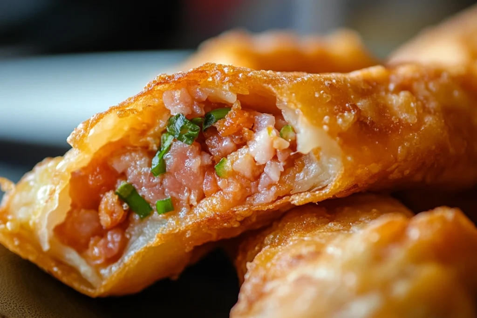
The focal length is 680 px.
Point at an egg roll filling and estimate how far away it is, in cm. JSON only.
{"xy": [186, 172], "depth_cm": 13.3}
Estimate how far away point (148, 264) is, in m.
0.139
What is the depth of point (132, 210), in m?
0.138
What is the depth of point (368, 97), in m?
0.136
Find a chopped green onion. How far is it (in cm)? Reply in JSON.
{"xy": [160, 155], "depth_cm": 13.5}
